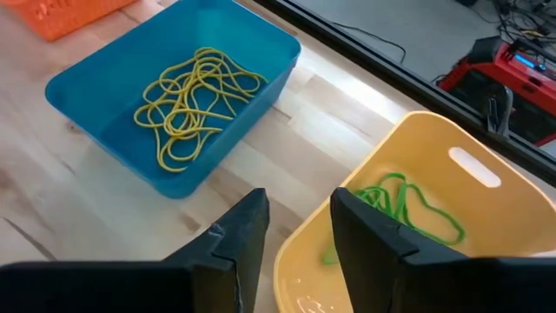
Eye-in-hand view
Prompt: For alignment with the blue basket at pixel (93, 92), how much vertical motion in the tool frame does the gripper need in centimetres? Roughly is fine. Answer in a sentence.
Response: Relative to where the jaws point in the wrist view, the blue basket at pixel (93, 92) is 2 centimeters up.

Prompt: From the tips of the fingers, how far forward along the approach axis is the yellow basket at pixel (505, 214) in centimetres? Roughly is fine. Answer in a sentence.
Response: The remaining forward travel before the fingers are even with the yellow basket at pixel (505, 214) is 10 centimeters.

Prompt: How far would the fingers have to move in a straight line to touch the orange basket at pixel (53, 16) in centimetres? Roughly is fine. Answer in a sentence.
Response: Right now, the orange basket at pixel (53, 16) is 33 centimeters from the gripper tips.

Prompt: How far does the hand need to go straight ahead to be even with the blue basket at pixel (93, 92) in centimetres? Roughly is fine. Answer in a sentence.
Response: Along where the gripper points, the separation between its tips and the blue basket at pixel (93, 92) is 15 centimeters.

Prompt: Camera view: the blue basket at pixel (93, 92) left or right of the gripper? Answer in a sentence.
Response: Measured against the claw, the blue basket at pixel (93, 92) lies left.

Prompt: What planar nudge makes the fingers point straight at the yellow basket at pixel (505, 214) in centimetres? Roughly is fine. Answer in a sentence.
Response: Before approaching the yellow basket at pixel (505, 214), the arm must first move 18 centimeters right and 7 centimeters down.

